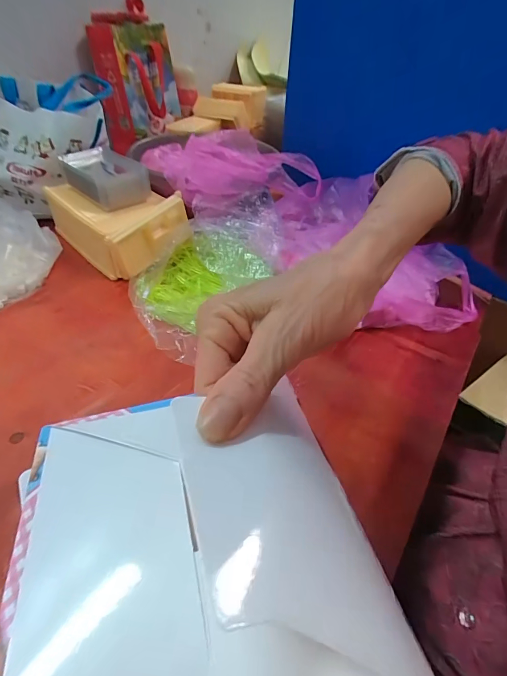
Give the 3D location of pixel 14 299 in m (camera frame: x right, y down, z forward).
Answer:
(-0.334, -0.054, 0.495)

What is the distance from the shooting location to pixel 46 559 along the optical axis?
0.141m

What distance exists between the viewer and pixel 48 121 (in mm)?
572

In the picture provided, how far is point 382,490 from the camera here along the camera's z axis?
0.319m

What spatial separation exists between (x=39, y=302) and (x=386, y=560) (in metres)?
0.519

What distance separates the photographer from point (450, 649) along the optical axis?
26.3cm

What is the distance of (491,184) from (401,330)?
0.826 ft

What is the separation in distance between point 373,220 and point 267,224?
0.310 meters

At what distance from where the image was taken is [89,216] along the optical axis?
0.528 meters

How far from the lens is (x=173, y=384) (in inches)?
15.60

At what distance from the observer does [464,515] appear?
312 millimetres

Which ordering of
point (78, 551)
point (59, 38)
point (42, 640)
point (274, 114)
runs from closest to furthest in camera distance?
point (42, 640) → point (78, 551) → point (59, 38) → point (274, 114)

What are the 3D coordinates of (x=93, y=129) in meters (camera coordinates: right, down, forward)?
(-0.262, -0.343, 0.581)

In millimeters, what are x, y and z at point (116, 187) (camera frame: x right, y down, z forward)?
(-208, -227, 534)

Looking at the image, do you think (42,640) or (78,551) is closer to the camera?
(42,640)

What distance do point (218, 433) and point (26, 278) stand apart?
51.5cm

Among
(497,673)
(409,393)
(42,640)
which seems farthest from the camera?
(409,393)

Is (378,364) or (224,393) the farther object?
(378,364)

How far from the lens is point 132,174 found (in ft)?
1.814

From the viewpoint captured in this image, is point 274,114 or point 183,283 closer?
point 183,283

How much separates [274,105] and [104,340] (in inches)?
34.09

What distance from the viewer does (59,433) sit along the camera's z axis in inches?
7.48

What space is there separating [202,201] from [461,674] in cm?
58.5
